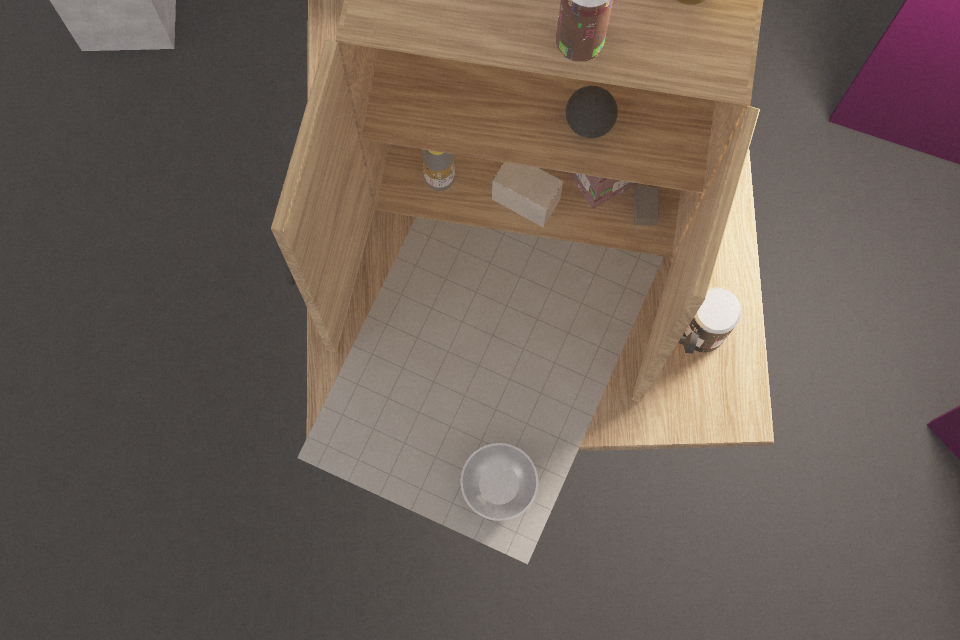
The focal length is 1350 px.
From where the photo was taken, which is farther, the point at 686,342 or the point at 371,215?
the point at 371,215

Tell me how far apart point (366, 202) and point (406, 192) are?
4.46 inches

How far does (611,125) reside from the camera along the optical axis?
1.707 meters

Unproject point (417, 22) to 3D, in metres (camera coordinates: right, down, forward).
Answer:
(-0.069, -0.327, 1.480)

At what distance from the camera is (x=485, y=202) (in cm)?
202.0

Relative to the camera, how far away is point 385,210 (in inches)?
79.38

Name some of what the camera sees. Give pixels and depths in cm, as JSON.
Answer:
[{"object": "bottle", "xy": [438, 169], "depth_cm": 193.7}, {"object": "bowl", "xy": [499, 481], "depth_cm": 191.6}]

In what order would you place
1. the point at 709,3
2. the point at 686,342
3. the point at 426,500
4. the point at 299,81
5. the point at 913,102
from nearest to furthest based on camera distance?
1. the point at 709,3
2. the point at 686,342
3. the point at 426,500
4. the point at 913,102
5. the point at 299,81

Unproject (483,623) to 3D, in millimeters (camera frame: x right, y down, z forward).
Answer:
(7, 599, 2659)

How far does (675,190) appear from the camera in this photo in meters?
2.026

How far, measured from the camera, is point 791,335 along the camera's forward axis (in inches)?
110.59

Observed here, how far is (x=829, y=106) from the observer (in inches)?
115.68

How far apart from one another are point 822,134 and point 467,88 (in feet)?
4.555

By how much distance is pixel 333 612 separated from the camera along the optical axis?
2.663 meters

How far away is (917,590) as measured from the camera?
267.9 centimetres

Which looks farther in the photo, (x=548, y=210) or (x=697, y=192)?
(x=548, y=210)

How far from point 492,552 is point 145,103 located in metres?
1.224

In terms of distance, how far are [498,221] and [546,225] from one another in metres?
0.072
